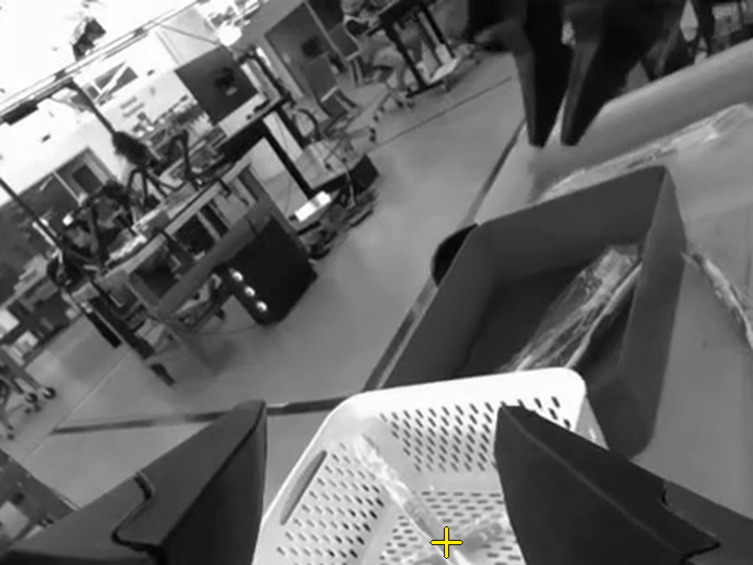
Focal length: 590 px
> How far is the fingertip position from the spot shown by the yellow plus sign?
Approximately 11.3 inches
